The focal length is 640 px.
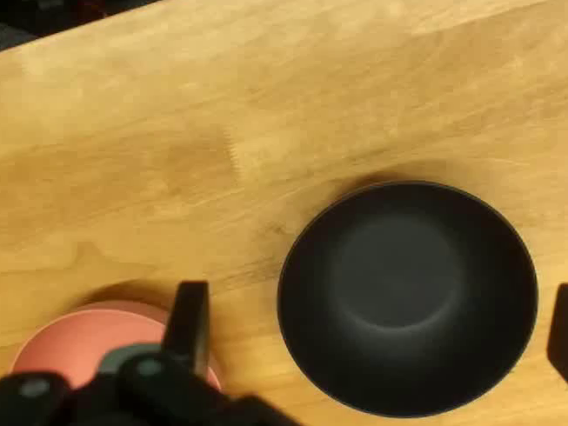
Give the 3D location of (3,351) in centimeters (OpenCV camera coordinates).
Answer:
(-24.2, 12.0, 53.8)

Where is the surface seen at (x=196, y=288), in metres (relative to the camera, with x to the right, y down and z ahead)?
(-0.021, 0.018, 0.150)

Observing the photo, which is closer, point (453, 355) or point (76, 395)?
point (76, 395)

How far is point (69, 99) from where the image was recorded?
0.475m

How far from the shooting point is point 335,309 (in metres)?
0.489

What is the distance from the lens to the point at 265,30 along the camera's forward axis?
0.453 meters

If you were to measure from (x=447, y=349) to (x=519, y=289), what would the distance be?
74 millimetres

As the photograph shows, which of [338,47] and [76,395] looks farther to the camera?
[338,47]

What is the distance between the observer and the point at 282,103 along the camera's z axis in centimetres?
46.6

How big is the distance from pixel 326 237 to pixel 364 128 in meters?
0.084

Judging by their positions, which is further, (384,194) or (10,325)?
(10,325)

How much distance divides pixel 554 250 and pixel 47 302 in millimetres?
401

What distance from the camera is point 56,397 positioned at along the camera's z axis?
0.335 ft

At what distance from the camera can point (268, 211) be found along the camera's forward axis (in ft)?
1.596

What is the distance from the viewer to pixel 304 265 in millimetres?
464

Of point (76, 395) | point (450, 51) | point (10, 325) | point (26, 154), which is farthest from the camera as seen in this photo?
point (10, 325)

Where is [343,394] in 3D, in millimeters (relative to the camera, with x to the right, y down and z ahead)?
(42, 131, 456)

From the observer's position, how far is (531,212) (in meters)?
0.473

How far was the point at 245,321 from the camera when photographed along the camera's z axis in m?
0.511

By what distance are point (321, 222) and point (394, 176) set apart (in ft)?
0.228

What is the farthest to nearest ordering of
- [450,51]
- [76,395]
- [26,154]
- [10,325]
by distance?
[10,325], [26,154], [450,51], [76,395]

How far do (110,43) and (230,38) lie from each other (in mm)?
87

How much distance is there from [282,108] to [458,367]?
0.743 ft
